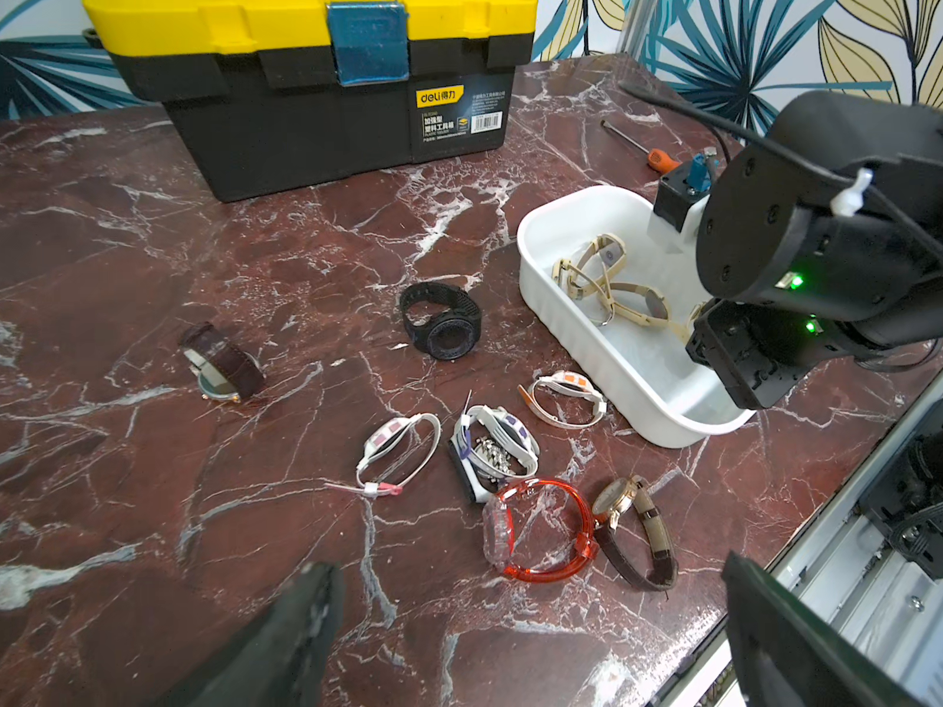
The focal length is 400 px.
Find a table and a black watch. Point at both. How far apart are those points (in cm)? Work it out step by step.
Table: pixel (119, 245), depth: about 34.6 cm
Black watch: pixel (443, 321), depth: about 31.4 cm
Gap across the image: about 29.9 cm
Depth gap = 34.6 - 31.4 = 3.2 cm
Distance = sqrt(gap across the image^2 + depth gap^2) = sqrt(29.9^2 + 3.2^2) = 30.1 cm
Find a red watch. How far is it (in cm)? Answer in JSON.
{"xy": [541, 532], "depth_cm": 28.7}
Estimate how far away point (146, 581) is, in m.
0.232
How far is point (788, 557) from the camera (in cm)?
31.1
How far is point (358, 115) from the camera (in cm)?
39.3
